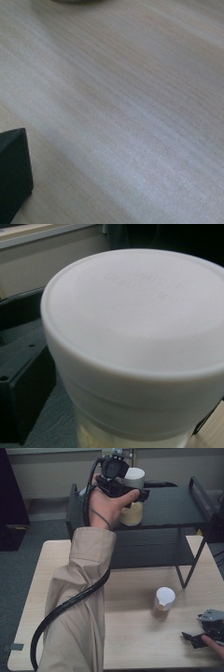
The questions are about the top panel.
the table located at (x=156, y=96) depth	99 millimetres
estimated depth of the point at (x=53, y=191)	85 millimetres
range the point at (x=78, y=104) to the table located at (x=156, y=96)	28 millimetres
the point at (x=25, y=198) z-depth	83 millimetres
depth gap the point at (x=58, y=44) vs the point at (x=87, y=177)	28 millimetres
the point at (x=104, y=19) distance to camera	119 millimetres
